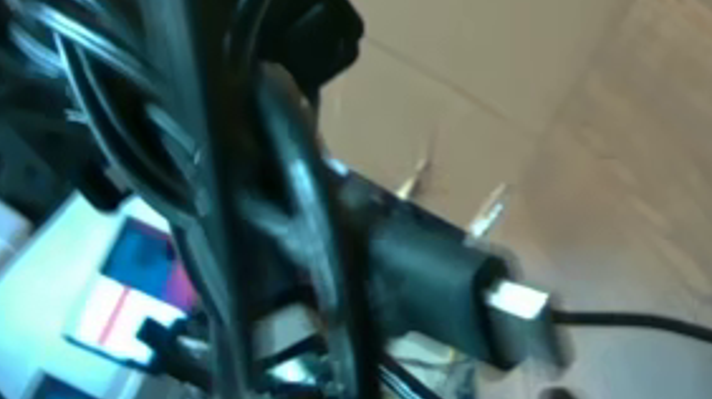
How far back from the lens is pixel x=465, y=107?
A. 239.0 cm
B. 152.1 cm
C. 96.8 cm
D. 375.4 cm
C
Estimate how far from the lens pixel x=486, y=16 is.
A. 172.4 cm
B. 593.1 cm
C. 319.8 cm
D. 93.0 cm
D
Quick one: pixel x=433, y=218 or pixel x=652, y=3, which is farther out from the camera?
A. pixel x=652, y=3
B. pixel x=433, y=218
B
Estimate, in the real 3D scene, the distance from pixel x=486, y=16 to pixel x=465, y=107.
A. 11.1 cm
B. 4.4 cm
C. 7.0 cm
A
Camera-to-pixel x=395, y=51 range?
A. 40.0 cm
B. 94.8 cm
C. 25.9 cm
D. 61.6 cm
B
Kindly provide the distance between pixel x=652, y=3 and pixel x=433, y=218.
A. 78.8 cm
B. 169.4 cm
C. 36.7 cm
C
